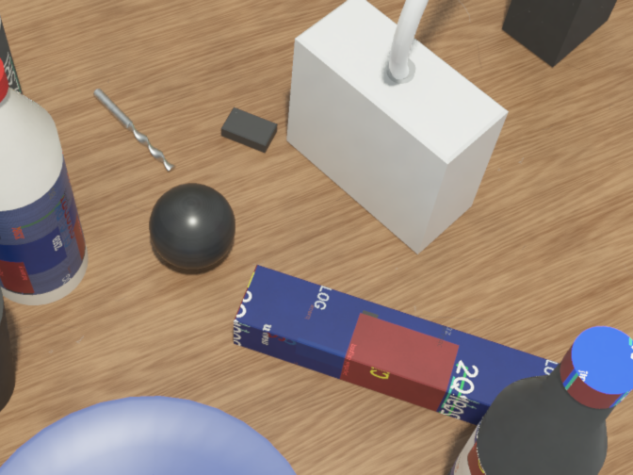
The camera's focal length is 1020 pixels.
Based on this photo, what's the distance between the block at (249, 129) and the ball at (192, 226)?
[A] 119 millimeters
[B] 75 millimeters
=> A
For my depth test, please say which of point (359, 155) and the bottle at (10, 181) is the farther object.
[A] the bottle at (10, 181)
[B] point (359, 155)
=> B
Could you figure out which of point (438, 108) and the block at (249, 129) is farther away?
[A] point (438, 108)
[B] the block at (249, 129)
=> B
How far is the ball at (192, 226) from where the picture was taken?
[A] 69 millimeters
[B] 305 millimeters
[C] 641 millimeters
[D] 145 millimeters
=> C
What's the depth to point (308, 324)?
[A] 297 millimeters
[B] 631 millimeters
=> B
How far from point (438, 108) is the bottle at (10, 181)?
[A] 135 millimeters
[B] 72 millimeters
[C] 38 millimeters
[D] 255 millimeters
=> D
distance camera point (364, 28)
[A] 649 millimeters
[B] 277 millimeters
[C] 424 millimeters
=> A
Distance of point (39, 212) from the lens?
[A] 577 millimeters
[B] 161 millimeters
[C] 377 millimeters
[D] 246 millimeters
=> A
